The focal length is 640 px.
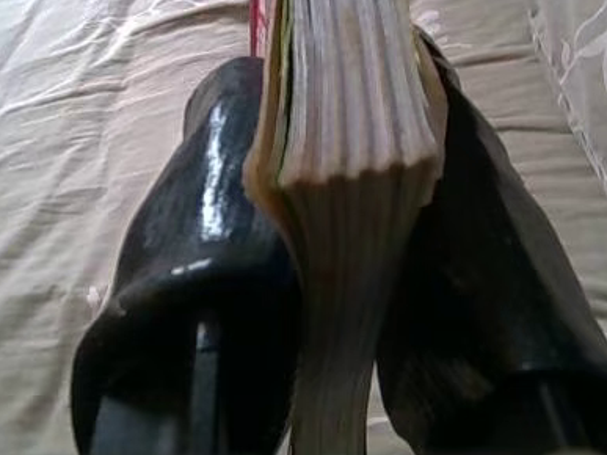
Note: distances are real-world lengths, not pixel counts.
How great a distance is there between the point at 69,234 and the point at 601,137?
41.8cm

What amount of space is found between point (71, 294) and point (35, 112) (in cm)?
24.7

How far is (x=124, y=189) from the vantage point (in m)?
0.547

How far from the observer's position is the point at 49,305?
0.496m

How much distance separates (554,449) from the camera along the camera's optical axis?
0.224ft

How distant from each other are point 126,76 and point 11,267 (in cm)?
22.8

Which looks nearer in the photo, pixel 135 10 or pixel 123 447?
pixel 123 447

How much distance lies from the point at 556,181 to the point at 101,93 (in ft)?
1.468

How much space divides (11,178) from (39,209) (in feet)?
0.210

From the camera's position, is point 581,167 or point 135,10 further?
point 135,10

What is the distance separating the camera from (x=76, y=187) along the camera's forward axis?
56.5cm

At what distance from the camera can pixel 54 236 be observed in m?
0.536

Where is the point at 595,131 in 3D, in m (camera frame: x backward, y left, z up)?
(-0.394, -0.187, 0.062)

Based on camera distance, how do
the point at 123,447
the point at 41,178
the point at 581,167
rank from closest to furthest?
the point at 123,447, the point at 581,167, the point at 41,178

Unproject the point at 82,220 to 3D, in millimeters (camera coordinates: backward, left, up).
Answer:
(-538, 191, 6)

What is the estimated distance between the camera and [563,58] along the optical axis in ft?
1.408

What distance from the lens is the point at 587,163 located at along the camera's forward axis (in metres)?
0.433

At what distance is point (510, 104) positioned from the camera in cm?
48.1

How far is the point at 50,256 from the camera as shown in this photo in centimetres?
52.5

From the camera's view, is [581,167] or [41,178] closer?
[581,167]

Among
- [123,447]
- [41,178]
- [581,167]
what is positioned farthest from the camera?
[41,178]

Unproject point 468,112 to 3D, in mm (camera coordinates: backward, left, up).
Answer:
(-77, -20, 14)

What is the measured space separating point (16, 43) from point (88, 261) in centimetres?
36.9
